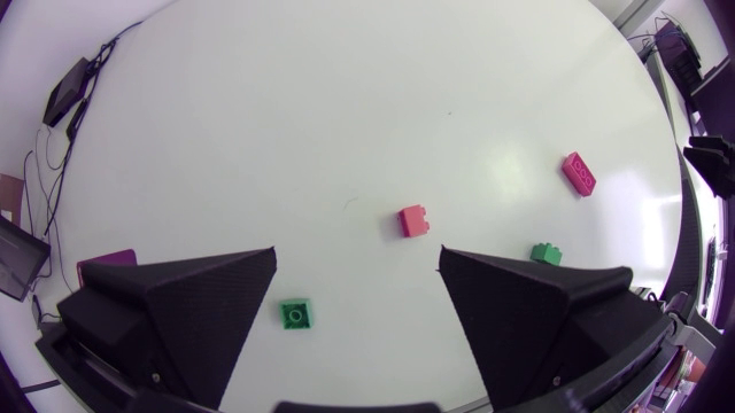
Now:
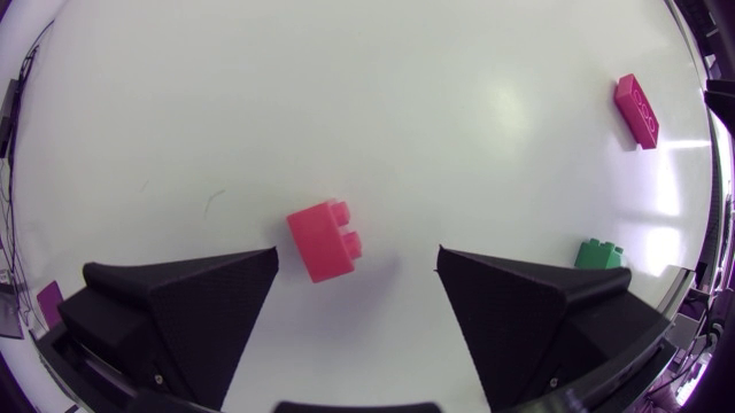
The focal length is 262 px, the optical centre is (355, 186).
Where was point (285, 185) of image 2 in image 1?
[392, 199]
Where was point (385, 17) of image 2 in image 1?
[442, 125]
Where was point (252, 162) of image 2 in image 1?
[376, 186]
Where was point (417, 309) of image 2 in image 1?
hidden
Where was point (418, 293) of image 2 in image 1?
hidden
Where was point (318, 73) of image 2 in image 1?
[410, 150]
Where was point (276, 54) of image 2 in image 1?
[390, 135]
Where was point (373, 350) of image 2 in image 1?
[423, 290]
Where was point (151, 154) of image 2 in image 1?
[306, 171]
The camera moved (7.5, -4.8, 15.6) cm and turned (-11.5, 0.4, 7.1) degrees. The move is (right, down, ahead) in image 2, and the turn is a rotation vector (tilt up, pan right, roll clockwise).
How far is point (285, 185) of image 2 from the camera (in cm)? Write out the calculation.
In image 1: (392, 199)
Lens distortion: small
With the camera's turn undone = (392, 199) rotated by (11.5, -0.4, -7.1) degrees = (389, 142)
Shift in x = 389 − 285 = 104 px
Pixels from centre = 389 − 355 = 34 px
Depth = (focal length × move right − pixels from centre × move ahead) / shift = (262 × 7.5 − 34 × 15.6) / 104 = (1965 − 530.4) / 104 = 1434.6 / 104 = 13.8 cm
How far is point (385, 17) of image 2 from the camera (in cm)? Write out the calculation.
In image 1: (442, 125)
Lens distortion: too large to triangulate
Depth by eye ≈ 13.3 cm
